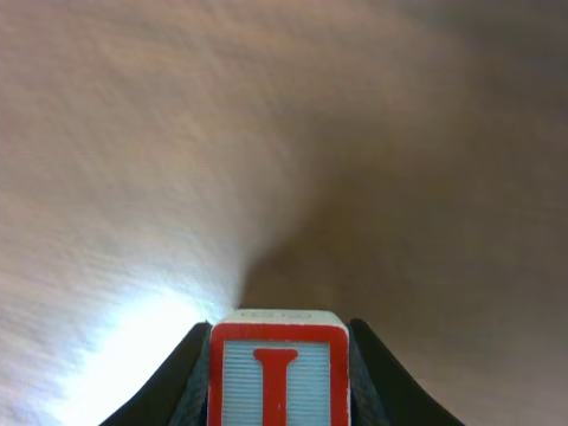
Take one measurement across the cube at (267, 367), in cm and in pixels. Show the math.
Physical span ≈ 2.8 cm
Edge pixels: (210, 367), (347, 367)
Span in pixels = 347 - 210 = 137 px
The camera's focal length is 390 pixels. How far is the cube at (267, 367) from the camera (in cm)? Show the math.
Distance = focal length · physical span / span in pixels = 390 · 2.8 / 137 = 8.0 cm
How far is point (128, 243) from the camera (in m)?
0.117
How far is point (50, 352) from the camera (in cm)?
12.0
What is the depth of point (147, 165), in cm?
11.6
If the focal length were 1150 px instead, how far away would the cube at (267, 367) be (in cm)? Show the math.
Distance = focal length · physical span / span in pixels = 1150 · 2.8 / 137 = 23.5 cm
